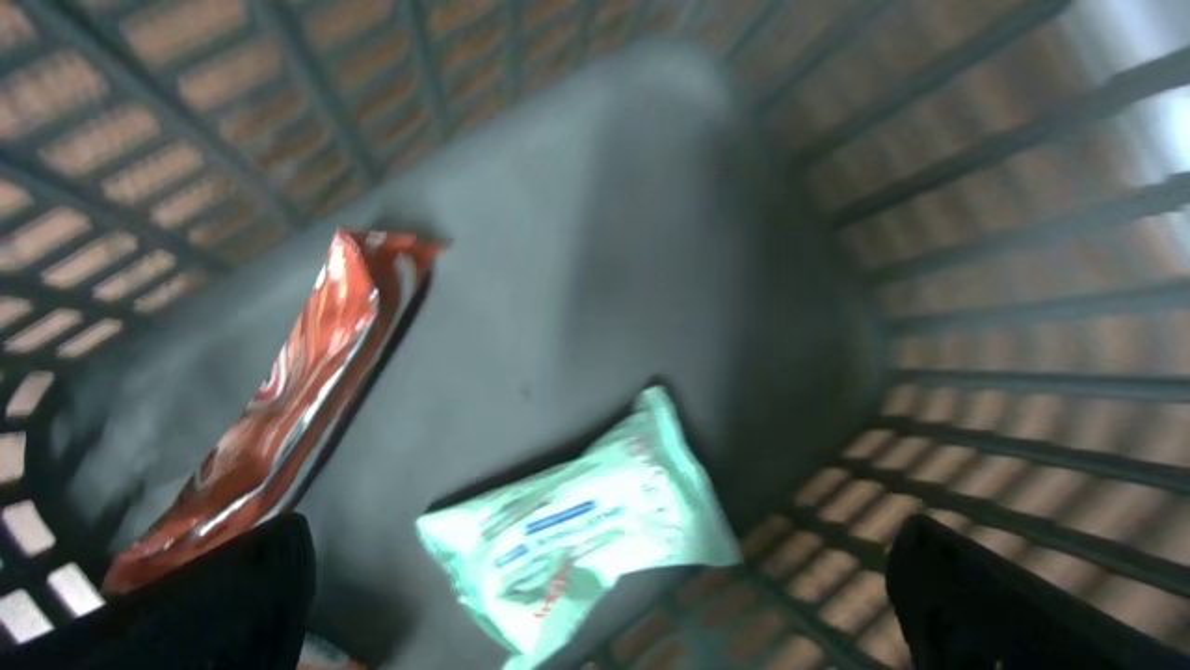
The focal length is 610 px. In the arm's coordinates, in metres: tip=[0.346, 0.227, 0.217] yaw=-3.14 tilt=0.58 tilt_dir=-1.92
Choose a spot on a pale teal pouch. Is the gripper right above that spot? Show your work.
Pale teal pouch: pixel (608, 518)
Spot straight below the gripper: (504, 441)
Gap right in the picture ≈ 0.043 m
Gap up in the picture ≈ -0.030 m
Picture right, in the arm's axes = (cos(yaw), sin(yaw)) = (cos(-3.14), sin(-3.14)) = (-1.000, -0.002)
Picture up, in the arm's axes = (-sin(yaw), cos(yaw)) = (0.002, -1.000)
Move = gap right · picture right + gap up · picture up = 0.043 · (-1.000, -0.002) + (-0.030) · (0.002, -1.000) = (-0.043, 0.030) m
Target = tip + move = (0.346, 0.227) + (-0.043, 0.030) = (0.303, 0.257) m
Distance to move = √((-0.043)² + 0.030²) = 0.052 m
Lined up (within 0.02 m)? 0.052 ≥ 0.02, so no
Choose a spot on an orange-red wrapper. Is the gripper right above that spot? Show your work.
Orange-red wrapper: pixel (253, 475)
Spot straight below the gripper: (504, 441)
Gap right in the picture ≈ -0.103 m
Gap up in the picture ≈ -0.012 m
Picture right, in the arm's axes = (cos(yaw), sin(yaw)) = (cos(-3.14), sin(-3.14)) = (-1.000, -0.002)
Picture up, in the arm's axes = (-sin(yaw), cos(yaw)) = (0.002, -1.000)
Move = gap right · picture right + gap up · picture up = -0.103 · (-1.000, -0.002) + (-0.012) · (0.002, -1.000) = (0.103, 0.012) m
Target = tip + move = (0.346, 0.227) + (0.103, 0.012) = (0.449, 0.239) m
Distance to move = √(0.103² + 0.012²) = 0.104 m
Lined up (within 0.02 m)? 0.104 ≥ 0.02, so no
